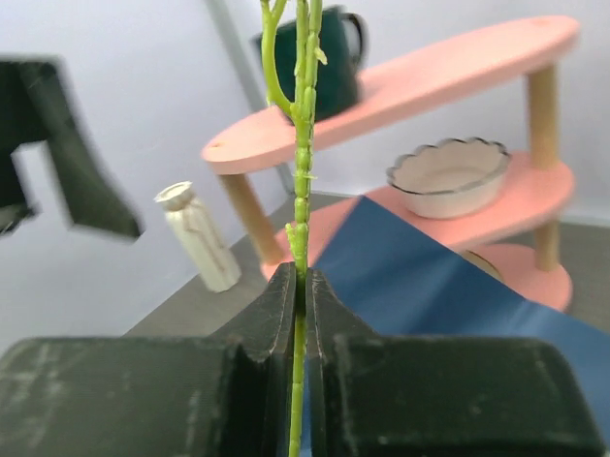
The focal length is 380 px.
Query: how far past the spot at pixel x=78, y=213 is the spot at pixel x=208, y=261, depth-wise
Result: 21.8 in
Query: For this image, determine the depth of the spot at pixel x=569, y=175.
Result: 17.0 in
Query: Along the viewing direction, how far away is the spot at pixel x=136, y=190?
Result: 34.0 in
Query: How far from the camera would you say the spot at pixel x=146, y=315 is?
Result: 35.5 in
